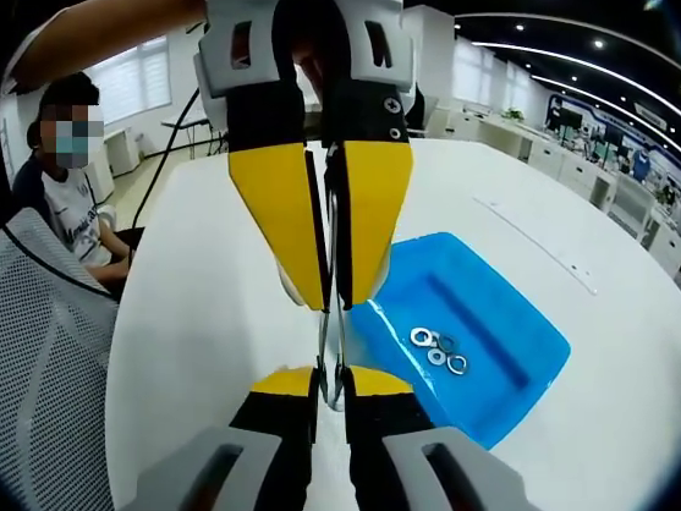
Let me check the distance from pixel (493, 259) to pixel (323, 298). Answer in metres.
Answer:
0.300 metres
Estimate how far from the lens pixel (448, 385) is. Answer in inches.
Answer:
6.5 inches
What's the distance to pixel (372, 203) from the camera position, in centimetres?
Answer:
6.8 centimetres
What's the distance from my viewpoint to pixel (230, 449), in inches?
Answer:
1.9 inches
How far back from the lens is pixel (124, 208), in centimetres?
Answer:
196.3 centimetres
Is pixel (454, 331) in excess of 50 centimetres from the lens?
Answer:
No
